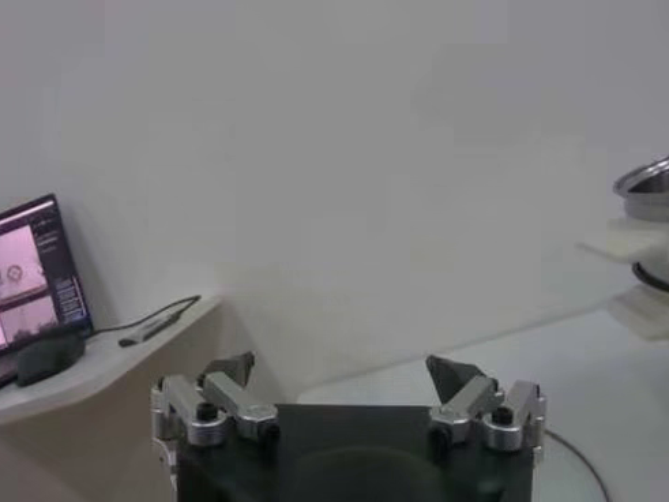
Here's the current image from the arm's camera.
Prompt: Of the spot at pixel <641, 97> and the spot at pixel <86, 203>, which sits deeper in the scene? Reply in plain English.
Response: Depth comparison of the spot at pixel <641, 97> and the spot at pixel <86, 203>: the farther is the spot at pixel <86, 203>.

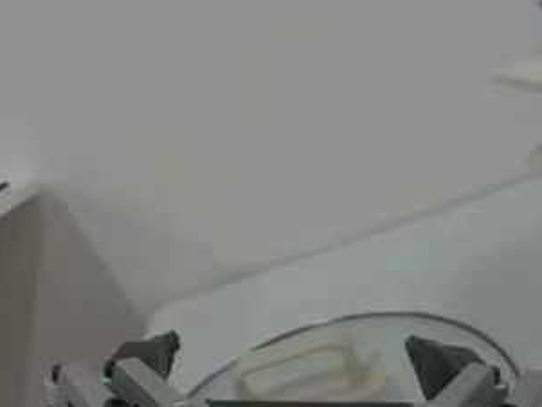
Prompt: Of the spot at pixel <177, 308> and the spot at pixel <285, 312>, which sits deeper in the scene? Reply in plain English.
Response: Depth comparison of the spot at pixel <177, 308> and the spot at pixel <285, 312>: the farther is the spot at pixel <177, 308>.

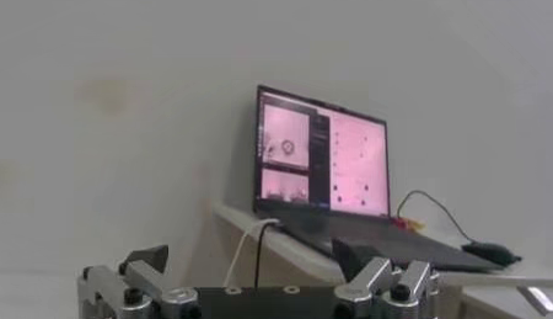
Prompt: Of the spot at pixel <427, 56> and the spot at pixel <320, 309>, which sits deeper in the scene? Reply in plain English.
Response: Depth comparison of the spot at pixel <427, 56> and the spot at pixel <320, 309>: the farther is the spot at pixel <427, 56>.

